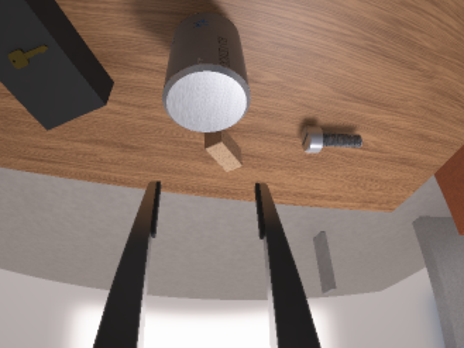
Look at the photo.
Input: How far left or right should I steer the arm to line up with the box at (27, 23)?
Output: Left 178 millimetres.
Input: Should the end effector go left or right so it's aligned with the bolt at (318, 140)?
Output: Right.
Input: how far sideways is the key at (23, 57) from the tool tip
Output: Left 195 millimetres.
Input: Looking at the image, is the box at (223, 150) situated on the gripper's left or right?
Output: Right.
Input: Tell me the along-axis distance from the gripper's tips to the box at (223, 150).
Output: 190 millimetres.
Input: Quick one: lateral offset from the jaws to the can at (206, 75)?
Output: Left 2 millimetres.
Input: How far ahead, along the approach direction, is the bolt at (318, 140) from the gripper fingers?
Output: 193 millimetres.
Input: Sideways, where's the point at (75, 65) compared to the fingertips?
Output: Left 140 millimetres.
